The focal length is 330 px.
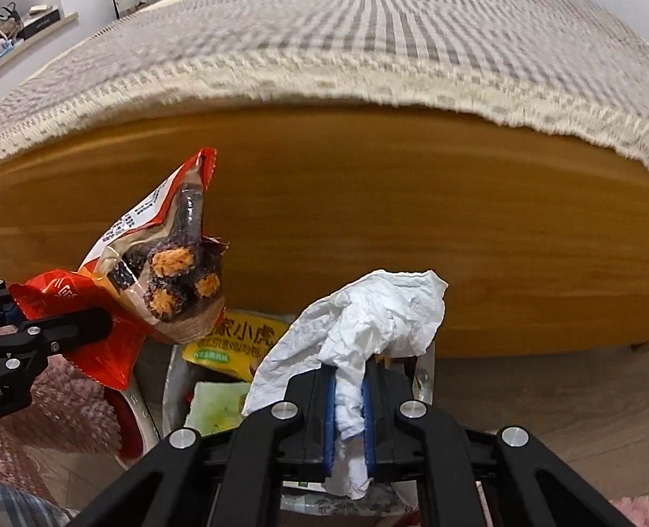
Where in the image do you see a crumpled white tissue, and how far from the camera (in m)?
(367, 331), 0.117 m

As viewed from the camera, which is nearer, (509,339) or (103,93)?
(103,93)

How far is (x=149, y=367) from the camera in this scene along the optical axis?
50.5cm

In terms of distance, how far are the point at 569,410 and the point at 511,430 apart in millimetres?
547

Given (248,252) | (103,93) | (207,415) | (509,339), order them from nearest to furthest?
(103,93) < (248,252) < (207,415) < (509,339)

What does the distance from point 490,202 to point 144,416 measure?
1.833 ft

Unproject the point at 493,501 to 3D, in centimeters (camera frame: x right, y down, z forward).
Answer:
(3.9, 5.7, 5.5)

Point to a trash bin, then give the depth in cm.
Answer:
(180, 389), 33.4 cm

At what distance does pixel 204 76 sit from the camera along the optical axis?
6.39 inches

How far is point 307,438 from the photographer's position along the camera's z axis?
0.242 ft

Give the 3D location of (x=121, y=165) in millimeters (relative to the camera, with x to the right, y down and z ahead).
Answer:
(-147, -69, 196)

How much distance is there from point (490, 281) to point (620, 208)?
13.2 cm

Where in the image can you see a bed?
[405, 219]

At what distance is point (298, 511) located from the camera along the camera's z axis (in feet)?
0.772

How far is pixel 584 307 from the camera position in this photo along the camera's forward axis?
0.282m

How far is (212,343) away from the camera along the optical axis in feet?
1.118

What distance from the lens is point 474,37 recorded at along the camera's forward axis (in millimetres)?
182

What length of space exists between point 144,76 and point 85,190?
0.114 m

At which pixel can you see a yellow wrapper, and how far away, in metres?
[239,342], 0.339 metres

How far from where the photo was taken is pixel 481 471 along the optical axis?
6.1cm

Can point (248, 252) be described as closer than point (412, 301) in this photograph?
No
